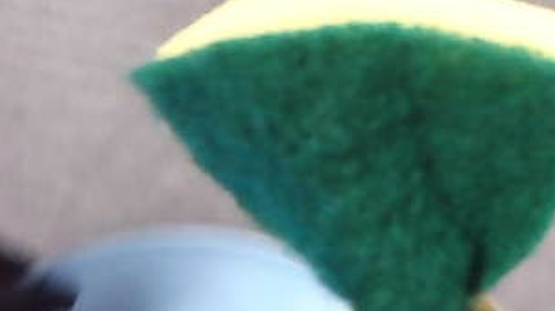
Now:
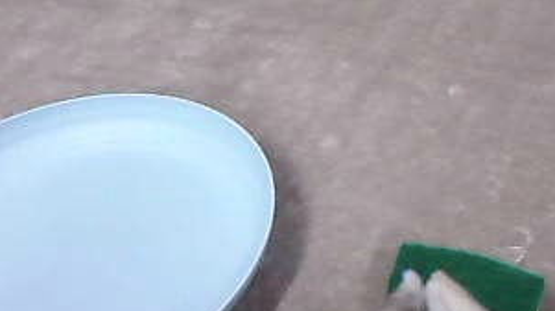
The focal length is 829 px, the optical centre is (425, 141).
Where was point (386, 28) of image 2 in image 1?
out of view
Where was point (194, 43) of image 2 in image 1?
hidden
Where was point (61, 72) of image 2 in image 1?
[203, 215]
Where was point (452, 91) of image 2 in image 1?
out of view
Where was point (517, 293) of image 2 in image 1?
out of view
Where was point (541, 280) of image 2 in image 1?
out of view
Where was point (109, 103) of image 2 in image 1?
[255, 292]
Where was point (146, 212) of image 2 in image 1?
out of view
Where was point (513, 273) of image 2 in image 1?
out of view
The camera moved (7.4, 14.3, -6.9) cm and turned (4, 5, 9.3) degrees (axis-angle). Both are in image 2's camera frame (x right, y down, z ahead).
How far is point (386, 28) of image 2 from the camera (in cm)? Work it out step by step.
Same point in image 1: out of view, so can't triangulate
Estimated depth ≈ 55.5 cm
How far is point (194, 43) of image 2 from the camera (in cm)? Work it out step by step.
Same point in image 1: hidden, so can't triangulate
Estimated depth ≈ 55.0 cm
